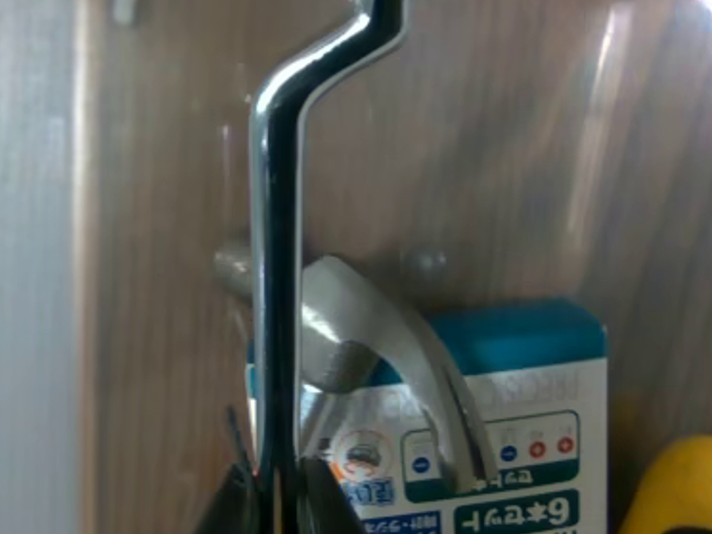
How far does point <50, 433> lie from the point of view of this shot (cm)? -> Close to 14.4 centimeters.
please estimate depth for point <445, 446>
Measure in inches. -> Looks like 4.9 inches.
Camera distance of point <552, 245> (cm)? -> It's about 16.1 centimeters away.
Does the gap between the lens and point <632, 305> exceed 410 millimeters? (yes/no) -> no
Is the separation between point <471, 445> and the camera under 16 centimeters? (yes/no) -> yes
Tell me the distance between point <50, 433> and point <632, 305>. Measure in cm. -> About 15.1 centimeters apart.
